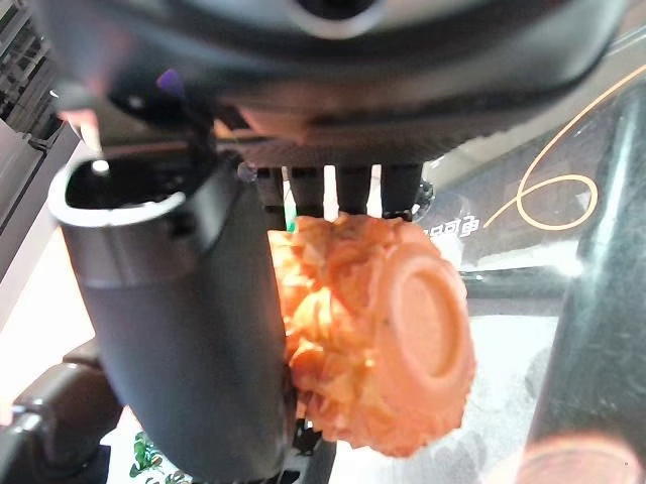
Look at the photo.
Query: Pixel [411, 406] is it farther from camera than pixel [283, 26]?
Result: Yep.
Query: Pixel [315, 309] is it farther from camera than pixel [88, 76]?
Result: Yep.
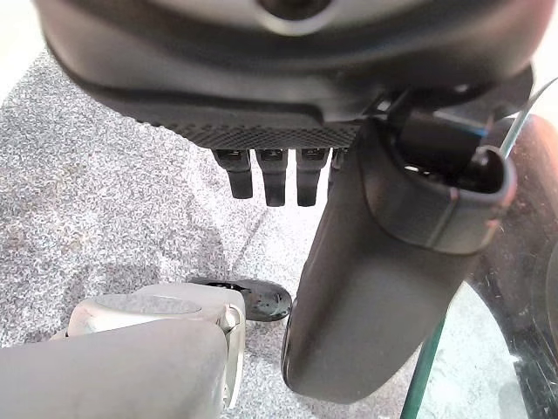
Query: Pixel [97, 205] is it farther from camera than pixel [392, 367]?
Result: Yep.
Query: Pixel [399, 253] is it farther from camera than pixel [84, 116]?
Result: Nope.
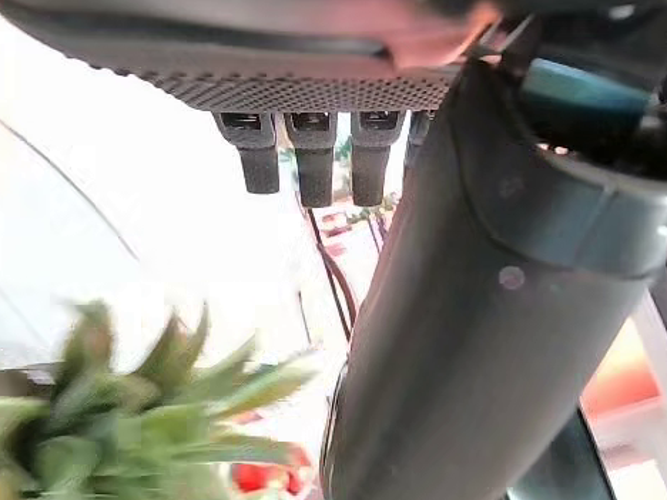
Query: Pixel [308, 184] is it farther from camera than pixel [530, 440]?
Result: Yep.
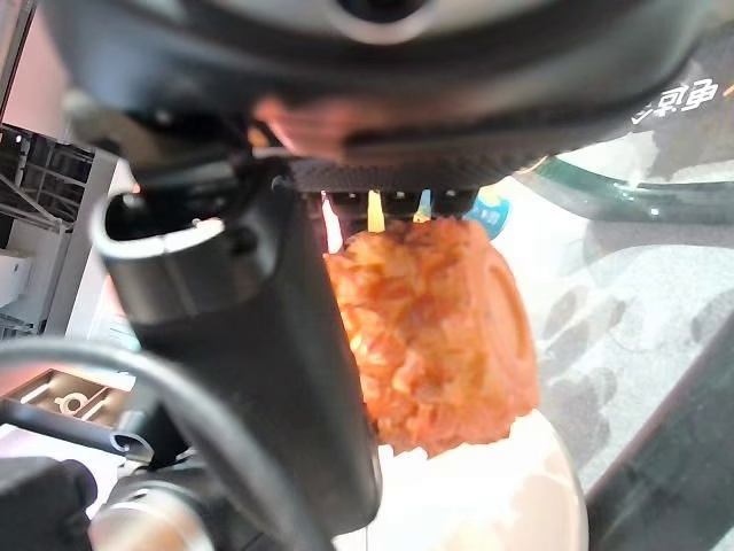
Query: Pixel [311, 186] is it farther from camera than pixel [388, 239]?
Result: Nope.
